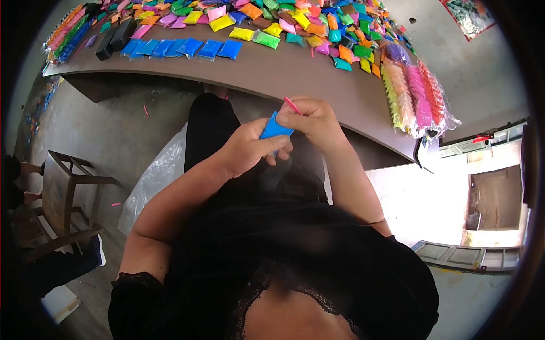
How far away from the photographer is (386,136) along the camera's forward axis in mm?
494

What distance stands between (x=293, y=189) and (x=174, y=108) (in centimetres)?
98.1

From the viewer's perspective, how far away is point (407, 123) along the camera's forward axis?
0.449 meters

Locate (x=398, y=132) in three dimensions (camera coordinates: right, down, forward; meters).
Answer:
(0.484, -0.120, 0.518)

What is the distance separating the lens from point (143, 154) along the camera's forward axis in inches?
33.90

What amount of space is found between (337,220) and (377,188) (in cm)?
130.7

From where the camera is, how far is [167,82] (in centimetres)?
94.7

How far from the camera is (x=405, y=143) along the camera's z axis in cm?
52.0

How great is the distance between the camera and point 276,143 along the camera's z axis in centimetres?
27.0

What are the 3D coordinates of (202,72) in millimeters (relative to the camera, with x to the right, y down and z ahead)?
(-172, -235, 379)

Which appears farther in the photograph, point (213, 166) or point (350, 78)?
point (350, 78)

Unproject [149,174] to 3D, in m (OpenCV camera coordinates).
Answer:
(-0.600, 0.049, 0.721)

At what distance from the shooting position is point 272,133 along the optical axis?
0.881 ft

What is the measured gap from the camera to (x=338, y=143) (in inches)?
10.06

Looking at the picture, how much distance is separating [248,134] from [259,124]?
27mm

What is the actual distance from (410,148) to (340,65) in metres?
0.430

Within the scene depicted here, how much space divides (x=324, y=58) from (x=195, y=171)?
1.643ft

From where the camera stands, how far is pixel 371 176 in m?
1.242

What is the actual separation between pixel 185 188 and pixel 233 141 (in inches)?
4.13
